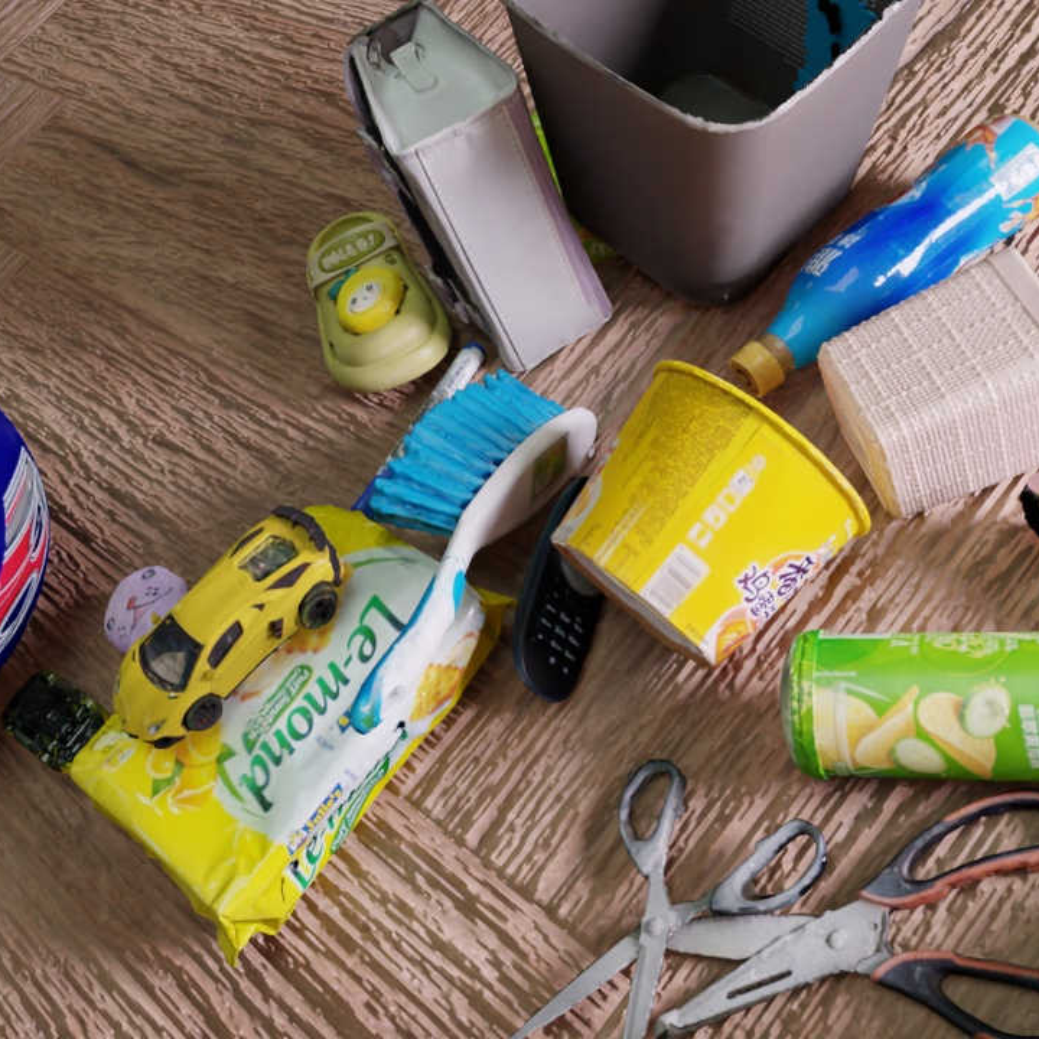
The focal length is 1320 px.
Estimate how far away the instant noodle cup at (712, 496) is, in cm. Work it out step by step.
Edge pixels: (655, 365), (861, 536)
Real size parallel to the image plane ≈ 13.9 cm
Apparent size = √((861 − 655)² + (536 − 365)²) = 268 px
Distance from the camera = focal length × real size / apparent size = 1320 × 13.9 / 268 = 68.5 cm
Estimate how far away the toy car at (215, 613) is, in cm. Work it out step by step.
Edge pixels: (121, 725), (330, 540)
Real size parallel to the image plane ≈ 15.4 cm
Apparent size = √((330 − 121)² + (725 − 540)²) = 279 px
Distance from the camera = focal length × real size / apparent size = 1320 × 15.4 / 279 = 72.9 cm
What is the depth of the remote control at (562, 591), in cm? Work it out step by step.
Edge pixels: (586, 478), (520, 679)
Real size parallel to the image plane ≈ 11.8 cm
Apparent size = √((586 − 520)² + (679 − 478)²) = 212 px
Distance from the camera = focal length × real size / apparent size = 1320 × 11.8 / 212 = 73.5 cm
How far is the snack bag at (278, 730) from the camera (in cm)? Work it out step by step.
Edge pixels: (511, 598), (228, 963)
Real size parallel to the image plane ≈ 26.1 cm
Apparent size = √((511 − 228)² + (963 − 598)²) = 462 px
Distance from the camera = focal length × real size / apparent size = 1320 × 26.1 / 462 = 74.6 cm
